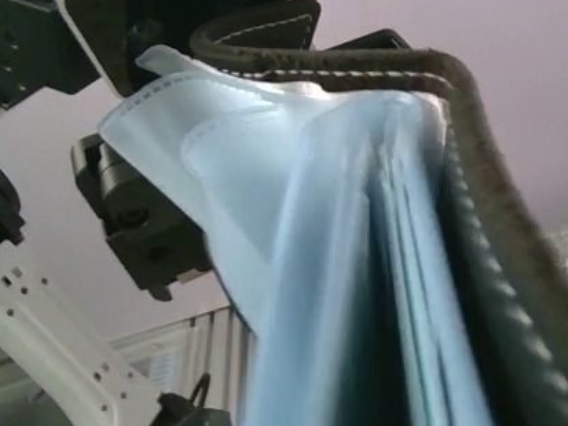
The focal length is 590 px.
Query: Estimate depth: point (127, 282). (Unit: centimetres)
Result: 84.5
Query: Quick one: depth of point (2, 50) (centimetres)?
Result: 25.3
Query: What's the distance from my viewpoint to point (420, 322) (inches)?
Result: 2.7
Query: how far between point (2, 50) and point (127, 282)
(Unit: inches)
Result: 24.5
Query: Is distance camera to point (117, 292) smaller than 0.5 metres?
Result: no
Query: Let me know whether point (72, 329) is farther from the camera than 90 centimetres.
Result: no
